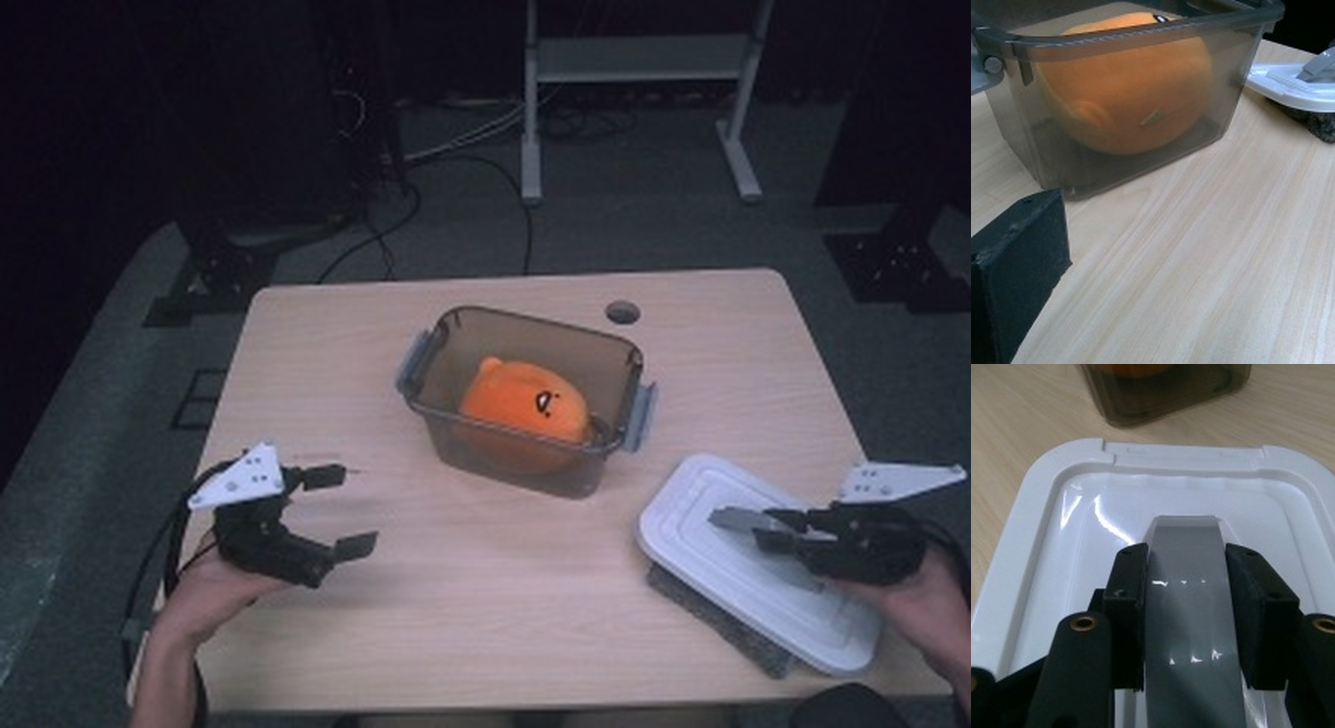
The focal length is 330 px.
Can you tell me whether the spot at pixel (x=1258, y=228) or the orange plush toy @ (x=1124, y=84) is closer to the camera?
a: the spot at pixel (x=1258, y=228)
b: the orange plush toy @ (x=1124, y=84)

b

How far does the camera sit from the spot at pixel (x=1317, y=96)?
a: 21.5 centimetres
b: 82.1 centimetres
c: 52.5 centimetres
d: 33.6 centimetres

d

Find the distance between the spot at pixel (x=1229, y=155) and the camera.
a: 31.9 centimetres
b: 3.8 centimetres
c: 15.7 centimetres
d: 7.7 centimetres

a

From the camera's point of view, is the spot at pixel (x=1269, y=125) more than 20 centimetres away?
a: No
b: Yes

b

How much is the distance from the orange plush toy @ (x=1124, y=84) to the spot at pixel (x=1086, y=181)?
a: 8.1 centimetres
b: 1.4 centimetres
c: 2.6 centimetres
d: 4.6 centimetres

a

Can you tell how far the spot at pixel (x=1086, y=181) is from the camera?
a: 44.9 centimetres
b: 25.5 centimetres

b

